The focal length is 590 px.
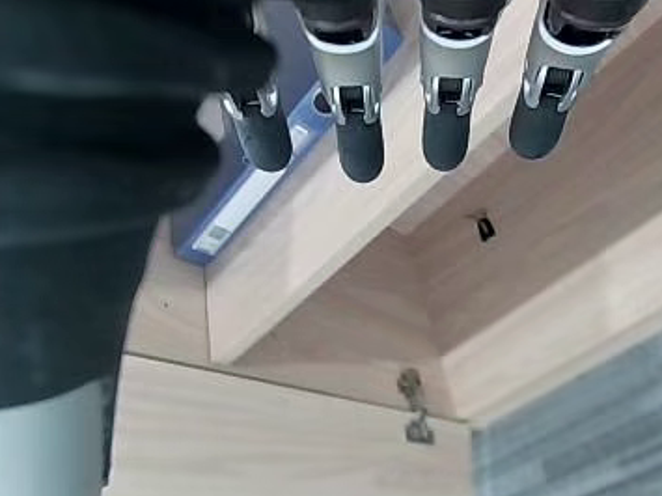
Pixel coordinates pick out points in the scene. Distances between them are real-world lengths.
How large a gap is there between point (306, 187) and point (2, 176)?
503 mm

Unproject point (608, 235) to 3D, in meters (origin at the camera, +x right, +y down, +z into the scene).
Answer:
(0.330, -0.014, 0.699)

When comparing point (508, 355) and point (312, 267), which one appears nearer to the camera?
point (312, 267)

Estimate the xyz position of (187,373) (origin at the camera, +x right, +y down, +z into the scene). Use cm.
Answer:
(-13.1, 11.5, 52.8)

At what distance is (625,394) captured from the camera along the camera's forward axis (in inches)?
27.02

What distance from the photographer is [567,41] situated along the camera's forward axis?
131 millimetres

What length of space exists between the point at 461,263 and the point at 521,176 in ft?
0.472

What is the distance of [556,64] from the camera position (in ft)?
0.459

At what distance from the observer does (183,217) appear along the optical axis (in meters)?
0.601

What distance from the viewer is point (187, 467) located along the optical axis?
1.636 ft

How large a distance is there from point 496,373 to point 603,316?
0.153 meters

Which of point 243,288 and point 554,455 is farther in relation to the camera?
point 554,455

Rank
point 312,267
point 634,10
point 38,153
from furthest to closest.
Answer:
point 312,267 > point 634,10 > point 38,153

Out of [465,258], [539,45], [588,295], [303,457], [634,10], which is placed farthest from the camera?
[465,258]

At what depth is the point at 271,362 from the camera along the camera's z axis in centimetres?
59.7

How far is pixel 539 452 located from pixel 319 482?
1.052ft

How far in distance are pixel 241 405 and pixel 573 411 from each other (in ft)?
1.416

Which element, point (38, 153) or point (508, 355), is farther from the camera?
point (508, 355)

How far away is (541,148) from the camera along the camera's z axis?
181mm

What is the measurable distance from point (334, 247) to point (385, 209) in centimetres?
5.8

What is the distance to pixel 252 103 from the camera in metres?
0.150

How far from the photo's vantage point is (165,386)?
0.509 m

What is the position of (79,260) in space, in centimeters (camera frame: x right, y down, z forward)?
(-2.1, 0.1, 4.9)
